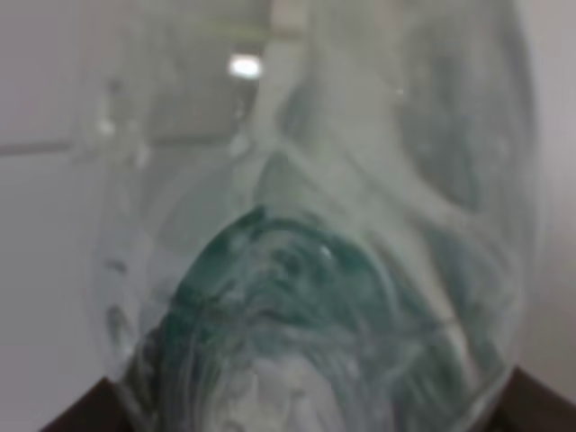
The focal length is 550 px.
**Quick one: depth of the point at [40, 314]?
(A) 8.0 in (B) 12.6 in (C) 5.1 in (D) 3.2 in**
B

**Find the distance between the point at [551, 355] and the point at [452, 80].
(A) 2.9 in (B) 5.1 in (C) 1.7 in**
B

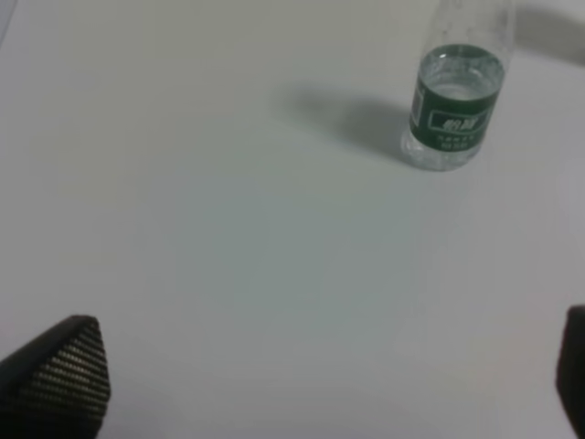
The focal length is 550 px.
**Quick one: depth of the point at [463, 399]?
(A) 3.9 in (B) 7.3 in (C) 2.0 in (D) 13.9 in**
D

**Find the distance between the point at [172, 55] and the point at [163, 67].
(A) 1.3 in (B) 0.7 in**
B

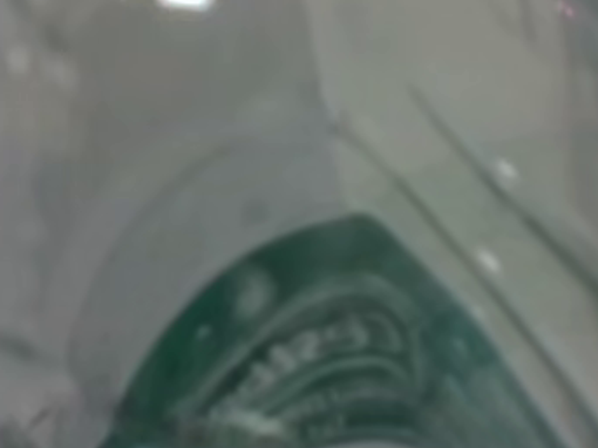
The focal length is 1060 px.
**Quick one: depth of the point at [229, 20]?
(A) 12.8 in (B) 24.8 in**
A

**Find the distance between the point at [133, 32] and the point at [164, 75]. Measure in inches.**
0.6 in

